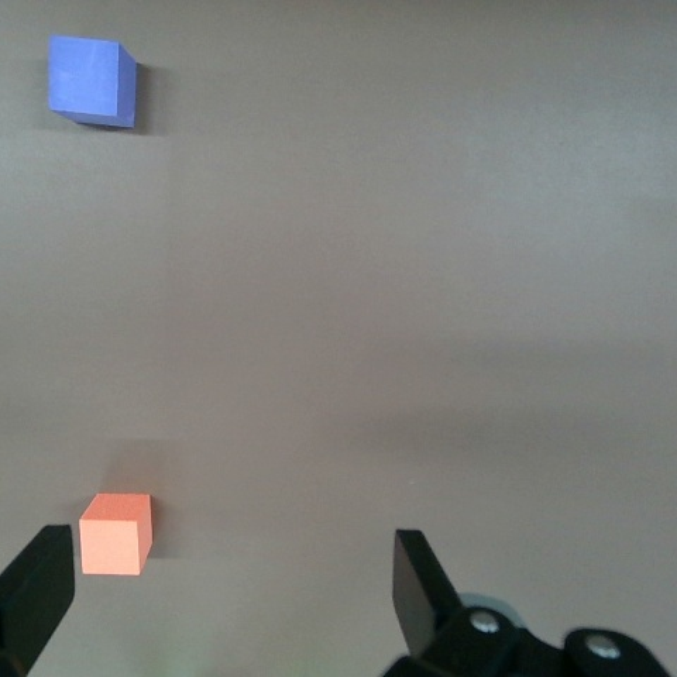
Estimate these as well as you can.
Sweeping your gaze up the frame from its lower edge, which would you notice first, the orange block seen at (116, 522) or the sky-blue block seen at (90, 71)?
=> The orange block.
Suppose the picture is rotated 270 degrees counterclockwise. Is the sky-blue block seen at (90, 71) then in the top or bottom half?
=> Top.
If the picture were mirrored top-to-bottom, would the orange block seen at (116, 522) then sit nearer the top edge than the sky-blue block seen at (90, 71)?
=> Yes.
